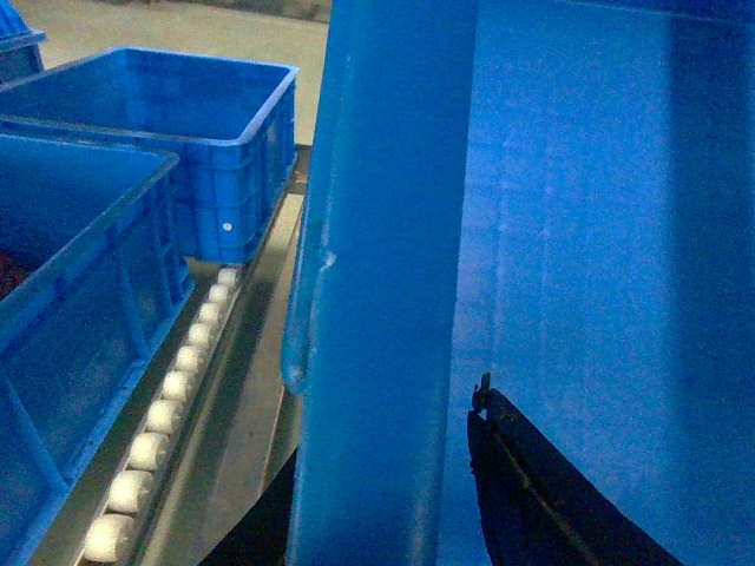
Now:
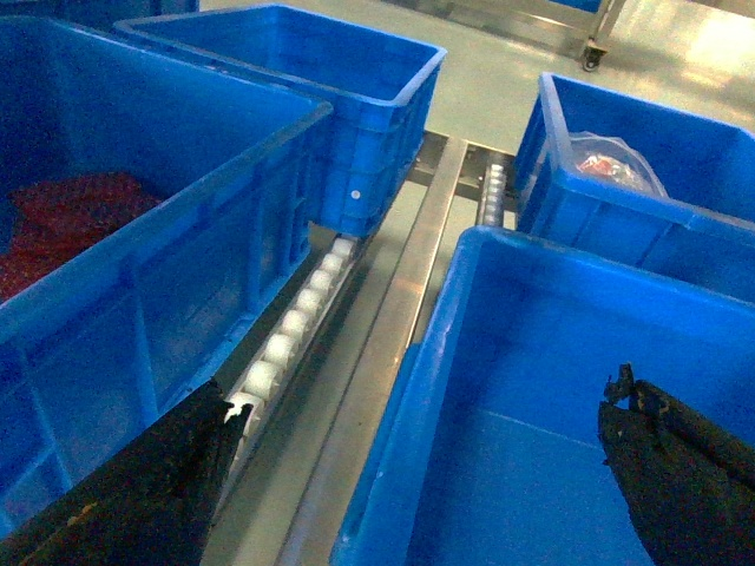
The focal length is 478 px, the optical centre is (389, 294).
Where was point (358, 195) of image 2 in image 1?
[229, 226]
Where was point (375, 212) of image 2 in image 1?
[252, 237]
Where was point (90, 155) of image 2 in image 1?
out of view
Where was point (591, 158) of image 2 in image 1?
hidden
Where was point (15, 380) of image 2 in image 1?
out of view
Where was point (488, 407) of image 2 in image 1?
hidden
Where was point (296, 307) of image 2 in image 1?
[188, 342]
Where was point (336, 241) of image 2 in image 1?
[220, 270]
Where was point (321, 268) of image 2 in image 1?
[208, 300]
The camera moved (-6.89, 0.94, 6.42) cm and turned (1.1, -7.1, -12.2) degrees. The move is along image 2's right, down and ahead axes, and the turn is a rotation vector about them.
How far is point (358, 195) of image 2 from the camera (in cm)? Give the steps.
Same point in image 1: (229, 226)
Lens distortion: small
Without the rotation = (229, 226) rotated by (-1.1, 7.1, 12.2) degrees = (309, 212)
Disparity in x = 309 - 358 = -49 px
Pixels from centre = 309 - 389 = -80 px
Depth = (focal length * move right - pixels from centre * move ahead) / disparity = (478 * (-6.89) - (-80) * 6.42) / (-49) = (-3293.42 - (-513.6)) / (-49) = -2779.82 / (-49) = 56.7 cm
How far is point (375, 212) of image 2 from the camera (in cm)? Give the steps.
Same point in image 1: (252, 237)
Lens distortion: small
Without the rotation = (252, 237) rotated by (-1.1, 7.1, 12.2) degrees = (328, 227)
Disparity in x = 328 - 375 = -47 px
Pixels from centre = 328 - 389 = -61 px
Depth = (focal length * move right - pixels from centre * move ahead) / disparity = (478 * (-6.89) - (-61) * 6.42) / (-47) = (-3293.42 - (-391.62)) / (-47) = -2901.8 / (-47) = 61.7 cm
